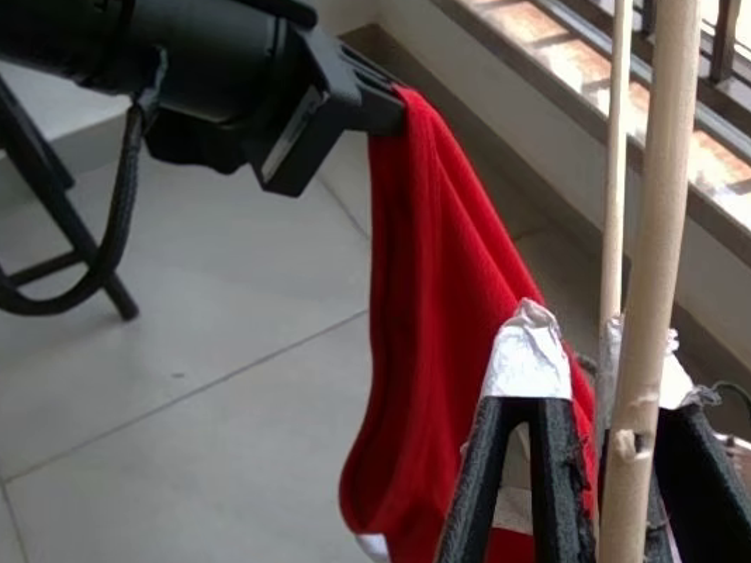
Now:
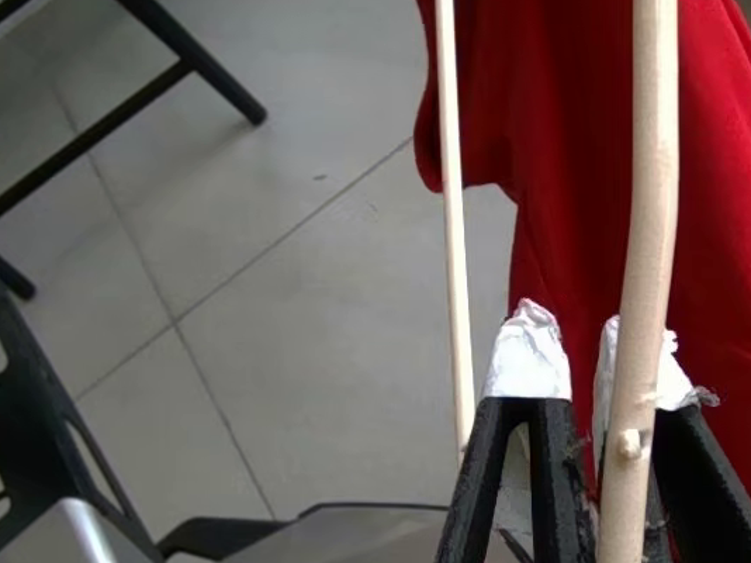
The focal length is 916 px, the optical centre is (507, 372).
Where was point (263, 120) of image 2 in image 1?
[135, 317]
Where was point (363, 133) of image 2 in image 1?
[228, 344]
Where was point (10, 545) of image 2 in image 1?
out of view
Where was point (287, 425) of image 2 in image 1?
out of view
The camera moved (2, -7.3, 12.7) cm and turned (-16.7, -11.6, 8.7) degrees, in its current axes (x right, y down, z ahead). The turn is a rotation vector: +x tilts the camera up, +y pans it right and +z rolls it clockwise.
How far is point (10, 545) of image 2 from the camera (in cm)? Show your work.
Match in image 1: out of view, so can't triangulate
Estimated depth: about 47.9 cm
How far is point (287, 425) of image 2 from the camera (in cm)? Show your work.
Match in image 1: out of view, so can't triangulate
Estimated depth: about 104.1 cm
